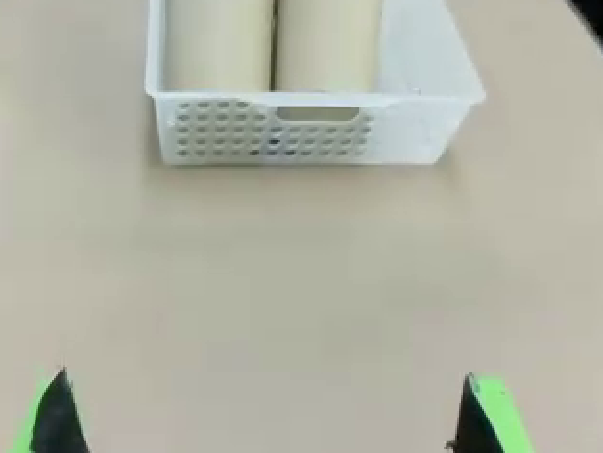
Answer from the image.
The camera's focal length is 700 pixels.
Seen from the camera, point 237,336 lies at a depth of 0.376 m.
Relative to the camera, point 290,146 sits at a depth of 0.450 m.
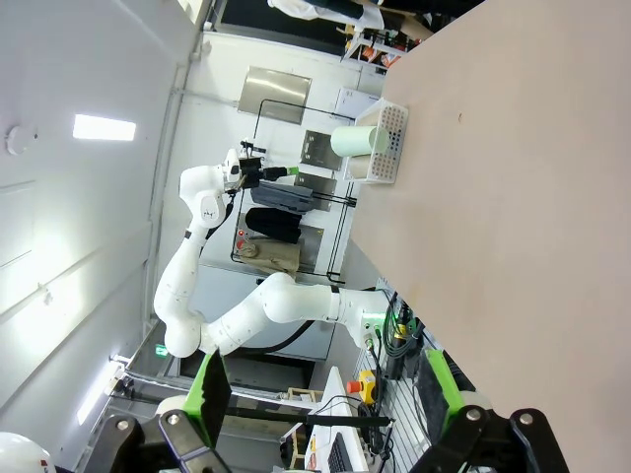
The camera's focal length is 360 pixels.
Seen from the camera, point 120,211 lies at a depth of 2.905 m.
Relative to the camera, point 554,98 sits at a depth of 0.330 m.
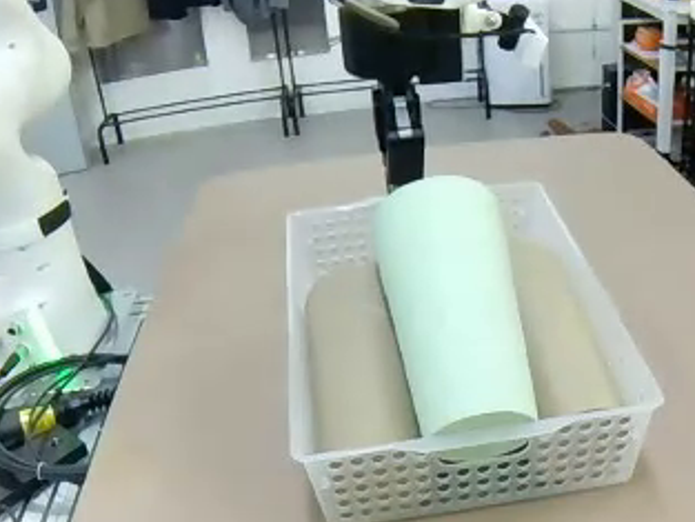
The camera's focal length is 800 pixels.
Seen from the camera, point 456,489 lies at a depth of 0.452 m.
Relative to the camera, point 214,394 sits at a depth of 0.618 m.
